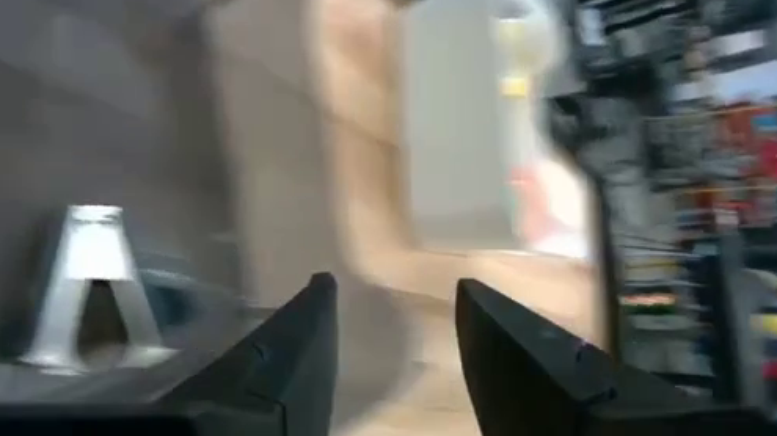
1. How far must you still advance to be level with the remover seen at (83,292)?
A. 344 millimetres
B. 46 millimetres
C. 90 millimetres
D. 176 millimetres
B
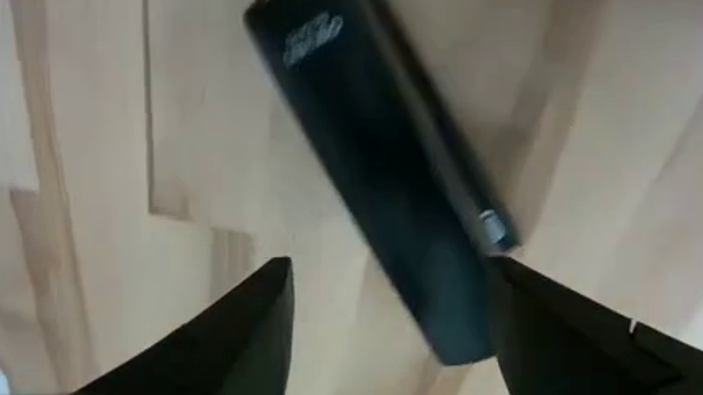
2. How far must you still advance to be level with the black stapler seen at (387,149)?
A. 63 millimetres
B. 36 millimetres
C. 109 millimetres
B
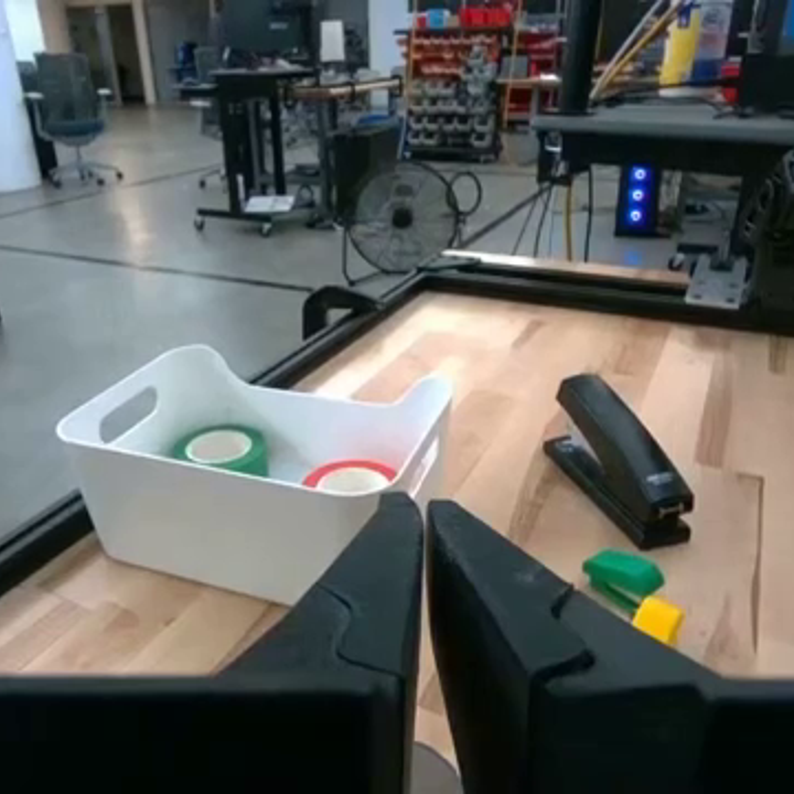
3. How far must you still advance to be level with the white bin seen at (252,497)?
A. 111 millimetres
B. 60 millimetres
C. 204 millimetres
C
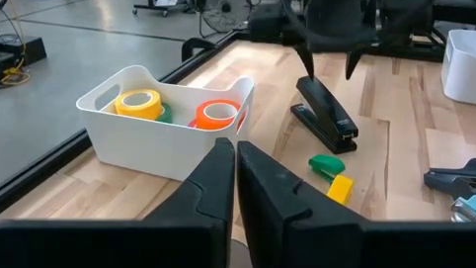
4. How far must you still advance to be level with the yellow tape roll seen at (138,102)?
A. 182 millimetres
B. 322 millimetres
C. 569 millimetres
B
